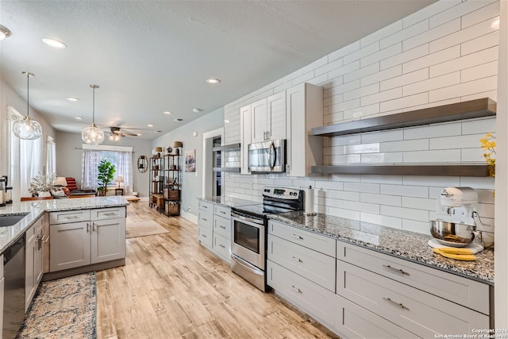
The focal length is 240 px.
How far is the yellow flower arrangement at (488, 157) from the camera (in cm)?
147.6
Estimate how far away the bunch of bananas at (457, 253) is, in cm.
139.6
